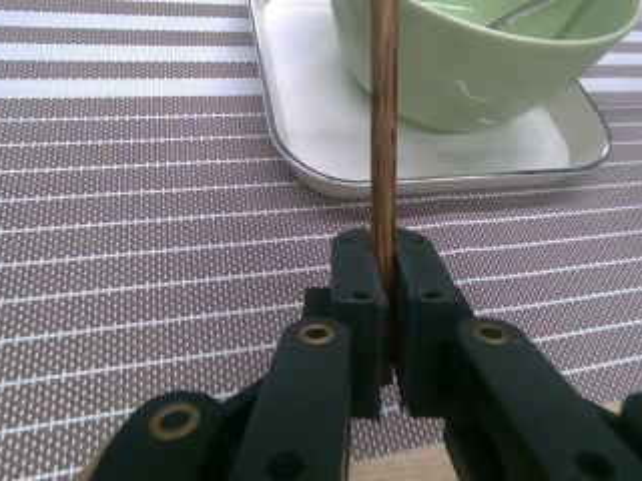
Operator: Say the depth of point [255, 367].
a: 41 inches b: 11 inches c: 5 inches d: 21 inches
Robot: c: 5 inches
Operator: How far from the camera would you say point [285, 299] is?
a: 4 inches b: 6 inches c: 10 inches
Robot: b: 6 inches
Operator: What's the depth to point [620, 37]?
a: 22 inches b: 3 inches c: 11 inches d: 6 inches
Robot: d: 6 inches
